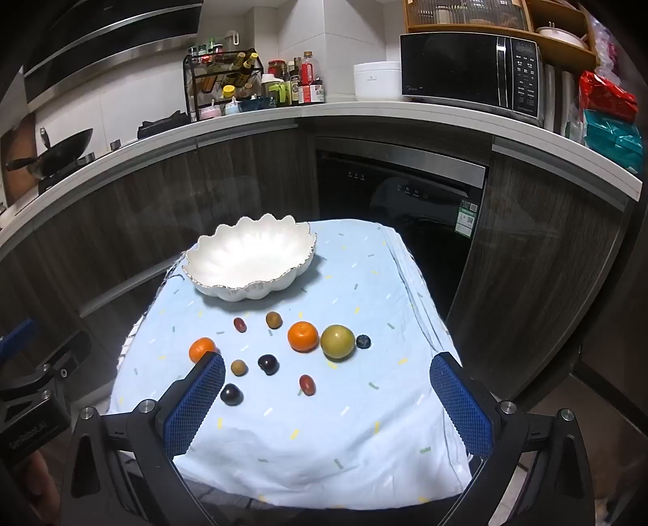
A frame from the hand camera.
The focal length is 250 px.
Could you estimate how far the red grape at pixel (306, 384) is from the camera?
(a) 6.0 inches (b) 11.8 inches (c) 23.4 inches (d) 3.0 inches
(b)
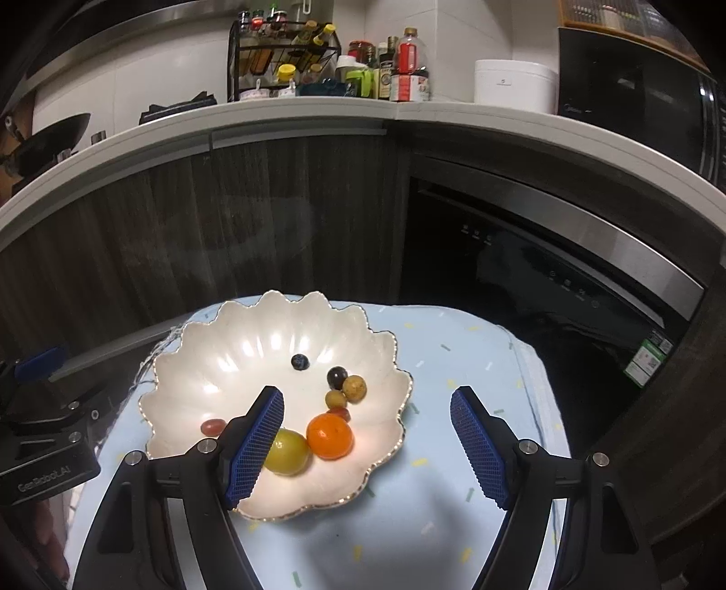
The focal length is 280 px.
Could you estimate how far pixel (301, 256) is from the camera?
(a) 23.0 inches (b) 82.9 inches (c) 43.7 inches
(a)
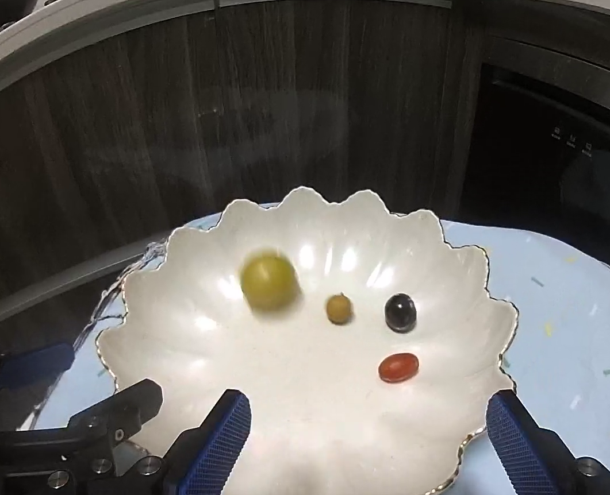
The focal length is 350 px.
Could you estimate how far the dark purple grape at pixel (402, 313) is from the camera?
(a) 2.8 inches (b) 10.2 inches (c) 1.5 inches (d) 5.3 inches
(b)
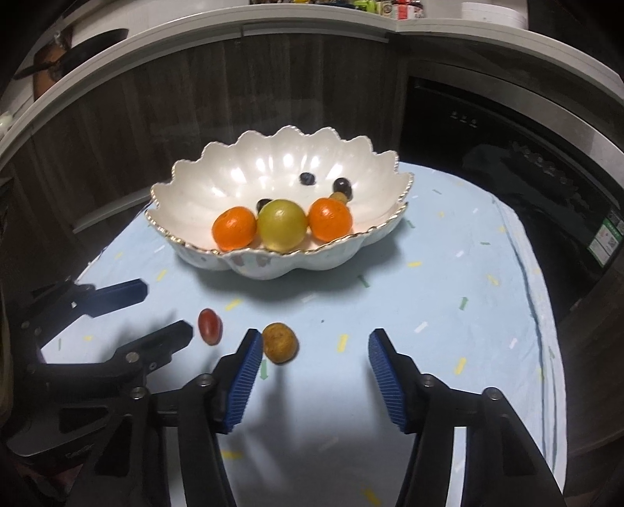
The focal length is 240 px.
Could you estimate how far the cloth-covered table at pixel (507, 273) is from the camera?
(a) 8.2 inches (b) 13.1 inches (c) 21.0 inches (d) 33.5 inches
(a)
